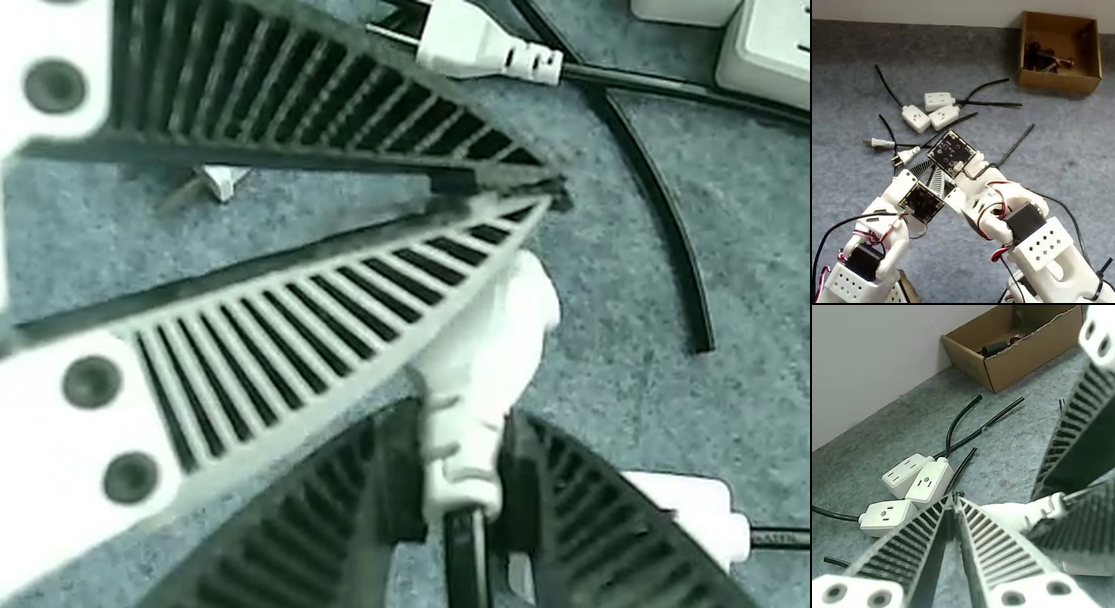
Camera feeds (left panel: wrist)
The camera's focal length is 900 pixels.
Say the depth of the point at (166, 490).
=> 9.1 centimetres
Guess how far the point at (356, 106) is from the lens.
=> 10.7 centimetres
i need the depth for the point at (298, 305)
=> 10.4 centimetres
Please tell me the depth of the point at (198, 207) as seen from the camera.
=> 23.1 centimetres
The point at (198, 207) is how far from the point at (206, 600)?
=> 15.7 centimetres
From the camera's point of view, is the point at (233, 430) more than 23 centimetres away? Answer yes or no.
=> No
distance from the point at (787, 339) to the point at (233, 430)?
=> 17.8 centimetres
